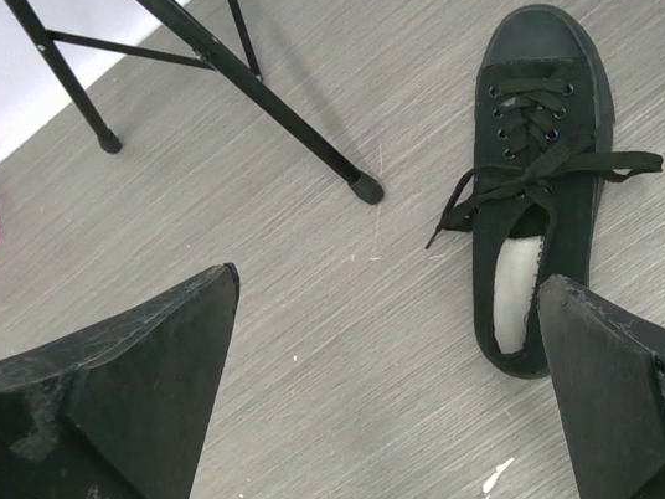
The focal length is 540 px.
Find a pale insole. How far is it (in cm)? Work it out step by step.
Pixel: (521, 248)
Edges: (503, 353), (521, 239)
Size in pixels = sqrt((521 - 503)**2 + (353 - 239)**2) = 115 px
Actual size ~ 6.9 cm
Distance from the camera = focal length * actual size / size in pixels = 540 * 6.9 / 115 = 32.4 cm
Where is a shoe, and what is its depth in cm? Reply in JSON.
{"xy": [547, 161], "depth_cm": 30.0}
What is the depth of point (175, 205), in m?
0.494
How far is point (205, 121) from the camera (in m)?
0.512
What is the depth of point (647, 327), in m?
0.103
